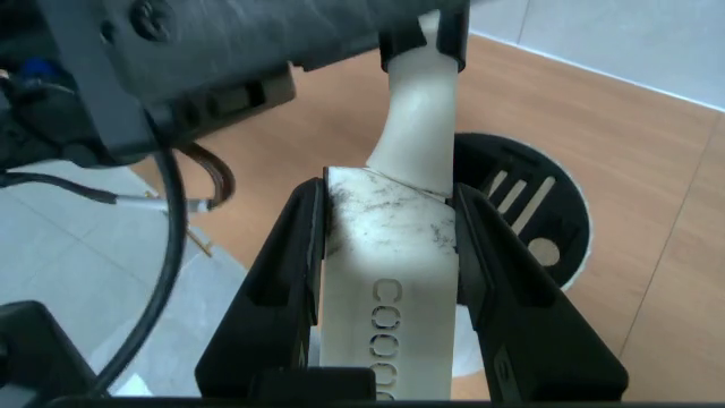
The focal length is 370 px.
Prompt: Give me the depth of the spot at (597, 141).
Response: Roughly 0.488 meters from the viewpoint.

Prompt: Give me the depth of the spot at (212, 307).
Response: Roughly 1.254 meters from the viewpoint.

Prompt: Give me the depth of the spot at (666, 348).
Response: Roughly 0.339 meters from the viewpoint.

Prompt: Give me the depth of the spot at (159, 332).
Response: Roughly 1.228 meters from the viewpoint.

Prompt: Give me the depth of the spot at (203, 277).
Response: Roughly 1.318 meters from the viewpoint.

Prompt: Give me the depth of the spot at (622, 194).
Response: Roughly 0.438 meters from the viewpoint.

